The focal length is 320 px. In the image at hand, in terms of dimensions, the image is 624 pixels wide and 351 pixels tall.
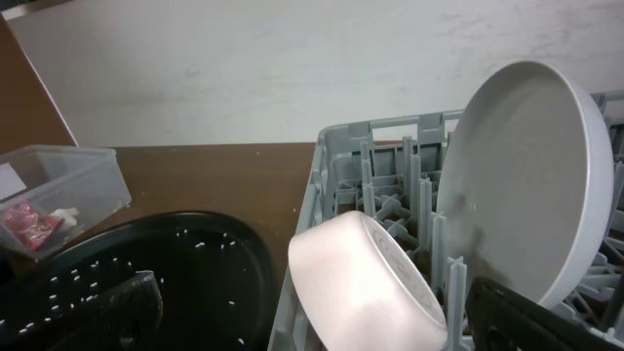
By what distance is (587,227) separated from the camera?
143 mm

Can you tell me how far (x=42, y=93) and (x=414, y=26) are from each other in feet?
3.266

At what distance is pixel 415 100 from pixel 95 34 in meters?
0.752

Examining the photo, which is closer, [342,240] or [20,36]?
[342,240]

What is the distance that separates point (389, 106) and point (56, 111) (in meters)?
0.952

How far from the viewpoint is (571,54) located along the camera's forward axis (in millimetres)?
462

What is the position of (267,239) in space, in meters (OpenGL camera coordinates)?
(-0.054, -0.084, -0.412)

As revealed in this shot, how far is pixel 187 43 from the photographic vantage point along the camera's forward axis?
67.4cm

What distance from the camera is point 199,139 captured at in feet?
2.608

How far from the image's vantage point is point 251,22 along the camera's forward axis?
60.5 centimetres

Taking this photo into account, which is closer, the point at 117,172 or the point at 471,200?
the point at 471,200

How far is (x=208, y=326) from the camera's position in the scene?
0.993 ft

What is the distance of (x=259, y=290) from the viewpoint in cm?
33.1

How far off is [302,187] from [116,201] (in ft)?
1.071

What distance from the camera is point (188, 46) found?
2.222 ft

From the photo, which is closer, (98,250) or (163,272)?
(163,272)

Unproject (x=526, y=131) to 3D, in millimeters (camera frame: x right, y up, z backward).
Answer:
(151, 30, -218)
